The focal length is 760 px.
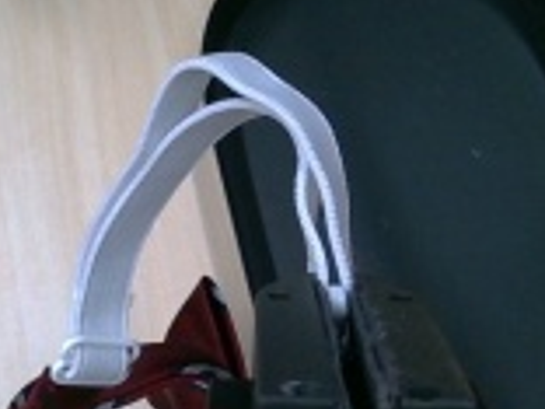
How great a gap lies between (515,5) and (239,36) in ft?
0.40

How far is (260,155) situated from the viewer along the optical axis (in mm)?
321

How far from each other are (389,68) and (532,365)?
0.14 m

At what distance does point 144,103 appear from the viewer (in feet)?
1.10

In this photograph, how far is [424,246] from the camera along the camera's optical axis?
0.993ft

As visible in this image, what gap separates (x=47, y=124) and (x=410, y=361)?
28.1 centimetres

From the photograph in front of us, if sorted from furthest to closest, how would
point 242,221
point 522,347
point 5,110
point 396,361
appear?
point 5,110 → point 242,221 → point 522,347 → point 396,361

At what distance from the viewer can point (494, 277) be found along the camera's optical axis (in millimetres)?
297

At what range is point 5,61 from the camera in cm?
34.7

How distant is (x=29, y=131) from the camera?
0.33 meters

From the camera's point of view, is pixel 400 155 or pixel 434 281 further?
pixel 400 155

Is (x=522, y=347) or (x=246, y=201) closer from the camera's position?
(x=522, y=347)

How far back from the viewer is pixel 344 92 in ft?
1.08

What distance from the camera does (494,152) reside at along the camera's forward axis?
0.32 metres

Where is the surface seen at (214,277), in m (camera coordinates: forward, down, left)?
(0.303, 0.030, 0.023)

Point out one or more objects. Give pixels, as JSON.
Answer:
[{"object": "bow", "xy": [120, 386]}, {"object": "strap", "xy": [144, 211]}]

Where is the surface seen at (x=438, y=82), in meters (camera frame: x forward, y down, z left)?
(0.330, -0.051, -0.070)

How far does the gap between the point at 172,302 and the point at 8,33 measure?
151 mm
